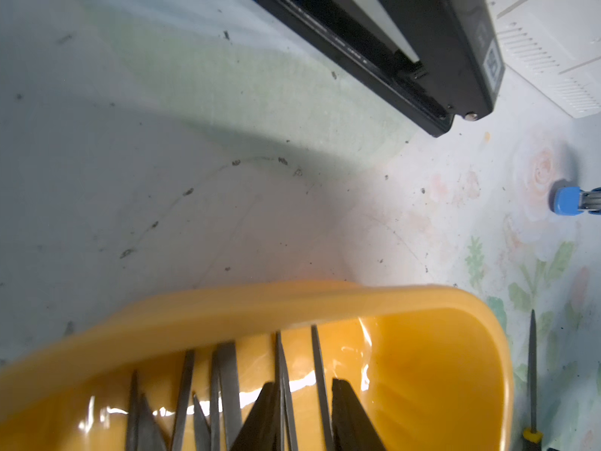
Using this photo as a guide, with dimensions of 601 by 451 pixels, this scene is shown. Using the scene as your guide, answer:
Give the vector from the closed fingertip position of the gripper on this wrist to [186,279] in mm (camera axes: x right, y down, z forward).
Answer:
(-48, -35, 10)

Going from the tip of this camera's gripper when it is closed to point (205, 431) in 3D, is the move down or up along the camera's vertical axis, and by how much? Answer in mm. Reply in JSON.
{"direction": "down", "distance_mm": 27}

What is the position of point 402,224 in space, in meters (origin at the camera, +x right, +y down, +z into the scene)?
(0.061, 0.000, 0.150)

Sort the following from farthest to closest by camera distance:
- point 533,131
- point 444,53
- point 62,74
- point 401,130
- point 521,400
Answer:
point 521,400 → point 533,131 → point 401,130 → point 444,53 → point 62,74

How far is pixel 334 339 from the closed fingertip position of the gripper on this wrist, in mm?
42

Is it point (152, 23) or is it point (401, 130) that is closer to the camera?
point (152, 23)

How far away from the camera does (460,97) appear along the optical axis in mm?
126

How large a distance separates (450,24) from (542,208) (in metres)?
0.208

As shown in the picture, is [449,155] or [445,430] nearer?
[445,430]

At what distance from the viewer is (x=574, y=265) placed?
0.255 m

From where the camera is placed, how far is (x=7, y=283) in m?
0.081

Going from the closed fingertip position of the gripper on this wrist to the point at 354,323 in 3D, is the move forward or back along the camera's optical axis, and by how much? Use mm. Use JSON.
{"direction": "forward", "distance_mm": 43}

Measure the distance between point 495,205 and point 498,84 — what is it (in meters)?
0.095

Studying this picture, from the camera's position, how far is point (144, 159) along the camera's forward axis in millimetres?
95

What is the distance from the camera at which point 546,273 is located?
231mm

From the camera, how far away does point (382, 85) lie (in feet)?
0.425

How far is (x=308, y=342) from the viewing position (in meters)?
0.124

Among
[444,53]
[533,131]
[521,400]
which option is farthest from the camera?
[521,400]

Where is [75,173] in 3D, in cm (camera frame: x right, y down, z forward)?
(-7.5, -1.6, 8.7)

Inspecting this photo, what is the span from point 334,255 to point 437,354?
0.206ft

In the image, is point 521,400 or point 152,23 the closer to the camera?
point 152,23

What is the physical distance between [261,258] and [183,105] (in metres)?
0.064

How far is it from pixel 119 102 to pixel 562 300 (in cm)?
38.6

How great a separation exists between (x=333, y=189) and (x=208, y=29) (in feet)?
0.259

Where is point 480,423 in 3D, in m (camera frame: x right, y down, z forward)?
(0.074, 0.076, 0.097)

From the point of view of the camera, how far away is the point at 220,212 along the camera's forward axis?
10.6 cm

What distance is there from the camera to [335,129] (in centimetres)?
12.7
